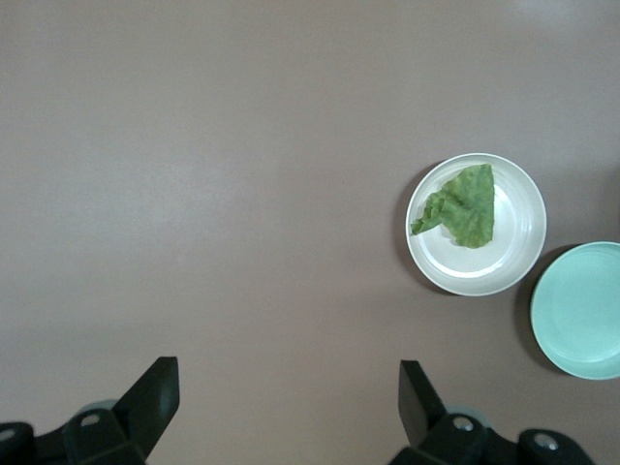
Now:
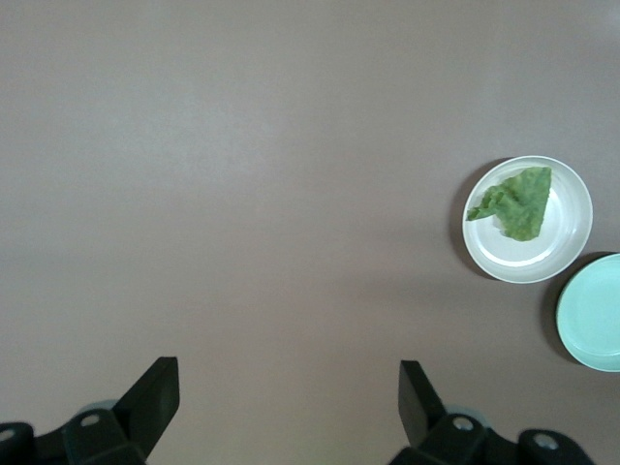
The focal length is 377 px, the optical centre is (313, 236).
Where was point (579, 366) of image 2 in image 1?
[567, 377]
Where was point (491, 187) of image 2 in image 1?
[432, 194]
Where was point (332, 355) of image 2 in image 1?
[291, 411]
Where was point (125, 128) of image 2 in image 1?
[17, 191]
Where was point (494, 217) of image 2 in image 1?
[441, 226]
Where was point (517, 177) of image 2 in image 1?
[456, 179]
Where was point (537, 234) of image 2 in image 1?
[490, 238]
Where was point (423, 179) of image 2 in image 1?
[357, 197]
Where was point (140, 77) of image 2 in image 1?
[28, 134]
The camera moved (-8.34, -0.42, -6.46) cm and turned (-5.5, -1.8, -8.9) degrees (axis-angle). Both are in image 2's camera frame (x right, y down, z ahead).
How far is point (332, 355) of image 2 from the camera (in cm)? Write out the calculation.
Same point in image 1: (291, 411)
Lens distortion: small
With the camera's turn undone = (291, 411) rotated by (5.5, 1.8, 8.9) degrees = (280, 364)
Disparity in x = 280 - 332 = -52 px
Pixels from centre = 280 - 313 = -33 px
Depth = (focal length · move right - pixels from centre · move ahead) / disparity = (377 · (-8.34) - (-33) · (-6.46)) / (-52) = (-3144.18 - 213.18) / (-52) = -3357.36 / (-52) = 64.6 cm
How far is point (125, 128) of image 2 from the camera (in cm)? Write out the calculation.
Same point in image 1: (17, 191)
Lens distortion: small
With the camera's turn undone = (17, 191) rotated by (5.5, 1.8, 8.9) degrees = (43, 111)
Disparity in x = 43 - 125 = -82 px
Pixels from centre = 43 - 313 = -270 px
Depth = (focal length · move right - pixels from centre · move ahead) / disparity = (377 · (-8.34) - (-270) · (-6.46)) / (-82) = (-3144.18 - 1744.2) / (-82) = -4888.38 / (-82) = 59.6 cm
